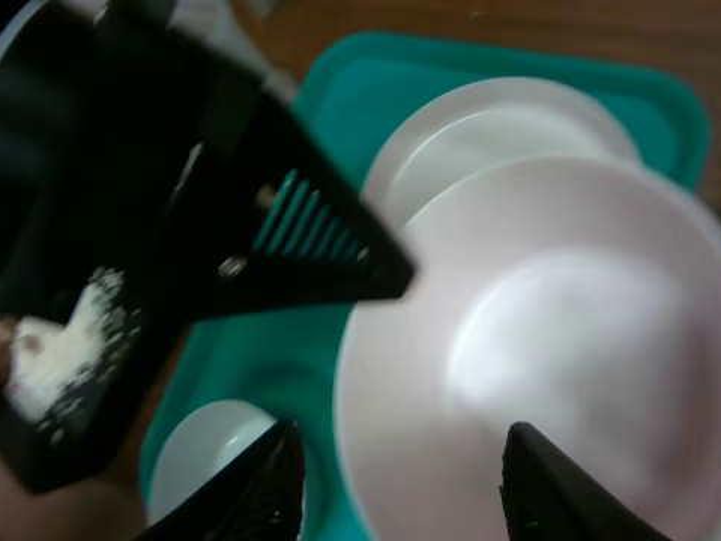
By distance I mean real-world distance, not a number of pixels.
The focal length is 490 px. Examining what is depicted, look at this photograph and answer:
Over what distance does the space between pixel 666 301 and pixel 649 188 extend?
0.124 ft

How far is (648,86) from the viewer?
0.966ft

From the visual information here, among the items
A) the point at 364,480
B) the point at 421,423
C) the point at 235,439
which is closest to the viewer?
the point at 364,480

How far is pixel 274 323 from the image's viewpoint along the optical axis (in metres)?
0.387

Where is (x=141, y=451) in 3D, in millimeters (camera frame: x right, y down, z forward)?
(-170, 142, 396)

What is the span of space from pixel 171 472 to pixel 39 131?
30.0 centimetres

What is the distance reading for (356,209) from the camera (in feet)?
0.485

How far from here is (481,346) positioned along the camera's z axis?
0.179 metres

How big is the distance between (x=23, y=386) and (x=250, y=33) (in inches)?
15.96

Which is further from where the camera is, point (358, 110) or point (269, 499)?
point (358, 110)

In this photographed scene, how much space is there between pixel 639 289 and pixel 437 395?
7.9 centimetres

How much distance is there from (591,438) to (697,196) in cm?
20.9

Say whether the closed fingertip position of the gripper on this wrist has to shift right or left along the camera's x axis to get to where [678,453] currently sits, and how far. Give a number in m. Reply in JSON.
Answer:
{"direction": "right", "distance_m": 0.079}

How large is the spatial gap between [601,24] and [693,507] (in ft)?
1.086

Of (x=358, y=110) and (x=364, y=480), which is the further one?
(x=358, y=110)

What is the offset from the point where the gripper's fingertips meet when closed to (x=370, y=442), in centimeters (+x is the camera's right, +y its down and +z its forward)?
(-0.4, 2.2, 6.6)

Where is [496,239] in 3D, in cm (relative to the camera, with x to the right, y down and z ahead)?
(4.7, -1.0, 16.3)

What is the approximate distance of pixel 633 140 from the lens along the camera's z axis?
0.981 feet

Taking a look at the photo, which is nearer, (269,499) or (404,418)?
(269,499)

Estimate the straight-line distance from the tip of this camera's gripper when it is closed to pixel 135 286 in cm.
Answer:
7.2

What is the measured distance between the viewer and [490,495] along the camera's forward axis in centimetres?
15.9

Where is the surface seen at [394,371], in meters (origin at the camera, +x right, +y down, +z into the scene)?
(0.012, 0.036, 0.174)

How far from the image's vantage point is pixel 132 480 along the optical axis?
0.414 m

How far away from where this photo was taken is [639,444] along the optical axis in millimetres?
137

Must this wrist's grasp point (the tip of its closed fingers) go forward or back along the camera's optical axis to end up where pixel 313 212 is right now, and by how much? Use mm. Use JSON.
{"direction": "forward", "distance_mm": 47}

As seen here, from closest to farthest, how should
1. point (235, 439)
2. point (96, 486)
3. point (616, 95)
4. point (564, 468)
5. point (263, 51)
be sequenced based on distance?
1. point (564, 468)
2. point (616, 95)
3. point (235, 439)
4. point (96, 486)
5. point (263, 51)

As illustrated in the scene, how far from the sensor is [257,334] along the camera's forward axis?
392 millimetres
